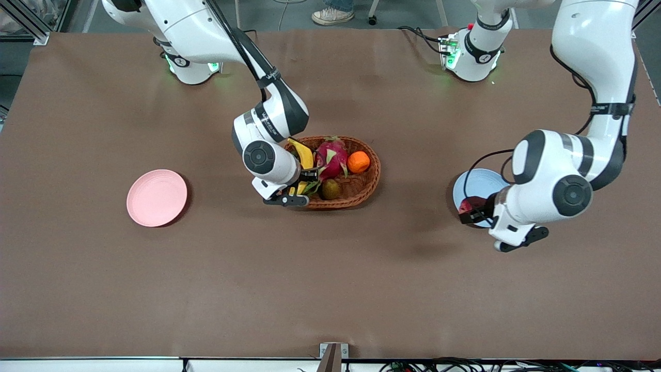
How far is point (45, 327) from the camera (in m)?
0.990
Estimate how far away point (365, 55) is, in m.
1.317
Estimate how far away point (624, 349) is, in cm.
94.5
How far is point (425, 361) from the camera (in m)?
0.958
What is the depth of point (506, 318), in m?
0.989
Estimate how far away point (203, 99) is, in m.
1.270
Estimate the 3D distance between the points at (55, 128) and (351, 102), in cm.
107.8
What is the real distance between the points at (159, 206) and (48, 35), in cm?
92.6
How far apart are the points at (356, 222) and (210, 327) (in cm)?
53.4
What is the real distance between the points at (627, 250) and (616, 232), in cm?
5.8
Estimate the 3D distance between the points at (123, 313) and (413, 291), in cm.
86.2
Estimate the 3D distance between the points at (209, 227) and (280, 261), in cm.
26.1
